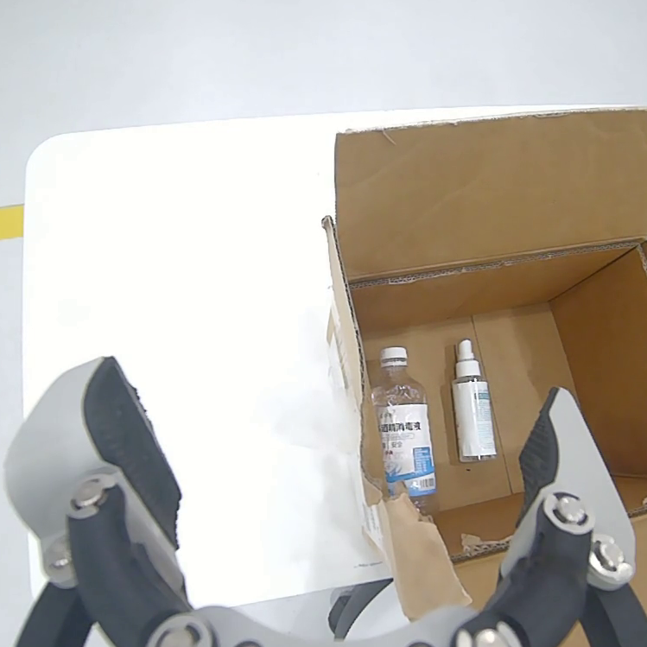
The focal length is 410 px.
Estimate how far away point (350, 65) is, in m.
1.314
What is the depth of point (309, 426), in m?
0.479
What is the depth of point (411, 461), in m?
0.411
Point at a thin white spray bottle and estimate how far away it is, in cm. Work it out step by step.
Location: (472, 405)
Edge pixels: (465, 339), (478, 460)
Apparent size = √((478 - 465)² + (460 - 339)²) = 122 px
Physical size ≈ 14.0 cm
Distance from the camera = focal length · physical size / apparent size = 410 · 14.0 / 122 = 47.0 cm
